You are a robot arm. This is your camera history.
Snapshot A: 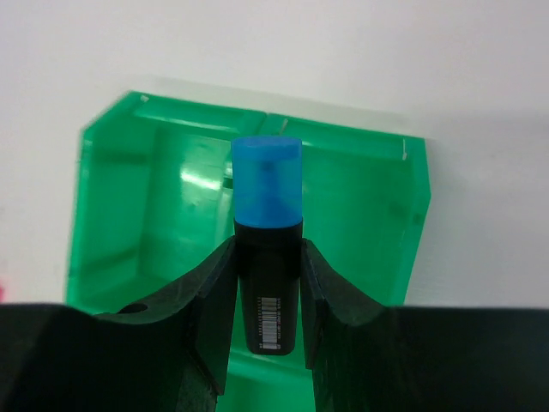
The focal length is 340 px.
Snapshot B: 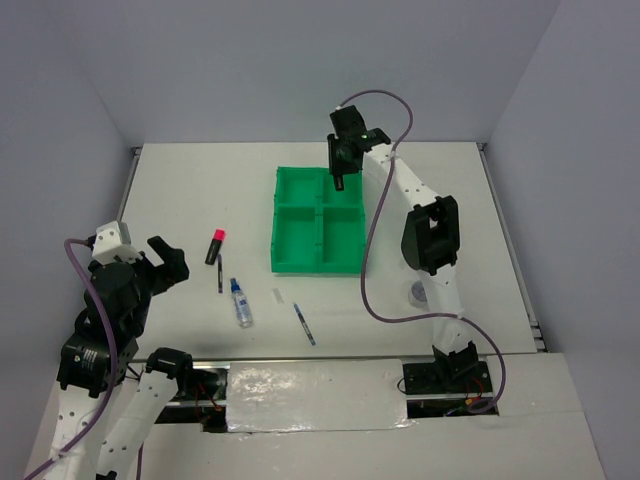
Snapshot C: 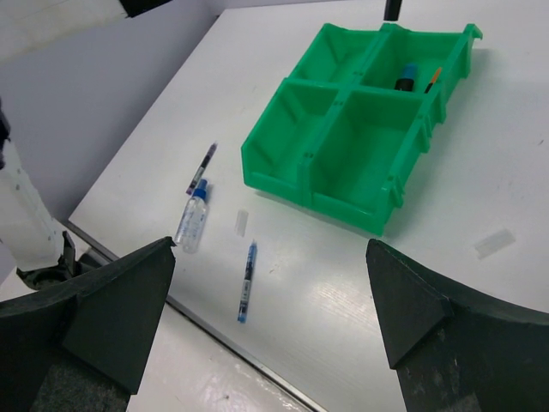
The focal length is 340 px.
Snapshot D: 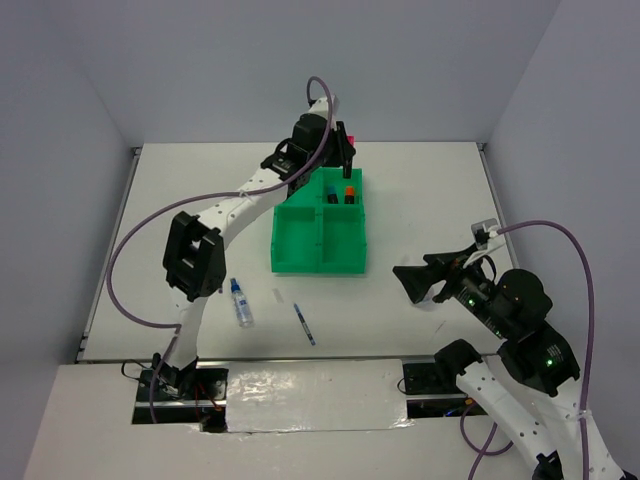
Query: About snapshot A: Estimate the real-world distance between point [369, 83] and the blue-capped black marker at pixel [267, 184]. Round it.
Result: ~20 cm
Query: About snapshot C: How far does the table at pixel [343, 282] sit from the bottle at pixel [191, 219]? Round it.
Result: Around 30 cm, point to point.
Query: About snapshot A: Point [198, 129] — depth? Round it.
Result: The camera is 26 cm from point [198, 129].
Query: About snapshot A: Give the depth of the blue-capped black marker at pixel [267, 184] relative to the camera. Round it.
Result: 12 cm, roughly.
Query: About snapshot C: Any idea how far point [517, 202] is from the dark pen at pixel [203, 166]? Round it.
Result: Roughly 51 cm.
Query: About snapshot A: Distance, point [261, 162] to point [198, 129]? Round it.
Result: Estimated: 16 cm.
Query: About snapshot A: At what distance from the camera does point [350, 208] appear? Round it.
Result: I'd say 29 cm.
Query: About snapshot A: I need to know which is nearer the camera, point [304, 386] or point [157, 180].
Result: Point [304, 386] is closest.
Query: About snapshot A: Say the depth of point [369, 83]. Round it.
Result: The depth is 28 cm.
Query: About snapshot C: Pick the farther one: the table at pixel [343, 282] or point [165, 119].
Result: Probably point [165, 119].
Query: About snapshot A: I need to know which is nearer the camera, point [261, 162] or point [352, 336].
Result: Closer: point [352, 336]
